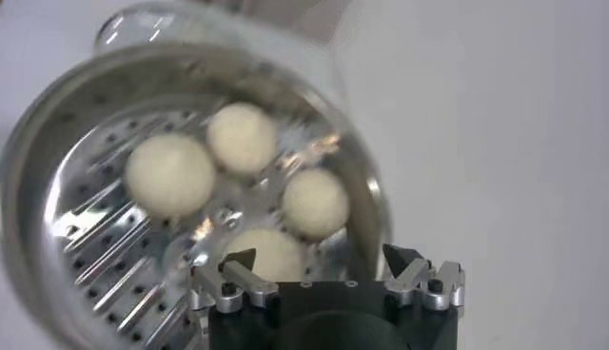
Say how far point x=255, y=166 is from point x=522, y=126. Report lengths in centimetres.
approx. 33.0 centimetres
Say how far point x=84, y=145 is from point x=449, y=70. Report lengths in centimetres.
approx. 48.6 centimetres
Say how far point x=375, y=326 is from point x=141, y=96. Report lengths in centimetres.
approx. 29.6 centimetres
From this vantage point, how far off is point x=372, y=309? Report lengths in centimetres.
approx. 14.6 centimetres
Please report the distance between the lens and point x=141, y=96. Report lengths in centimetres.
approx. 30.5 centimetres
